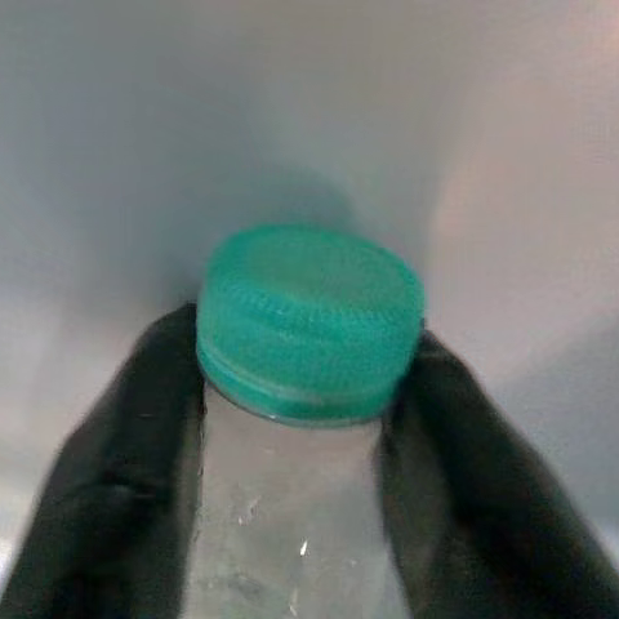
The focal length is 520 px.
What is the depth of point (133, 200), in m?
0.078
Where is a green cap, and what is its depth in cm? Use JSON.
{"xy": [310, 321], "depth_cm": 6.9}
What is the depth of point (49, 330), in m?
0.095
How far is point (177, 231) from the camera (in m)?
0.081
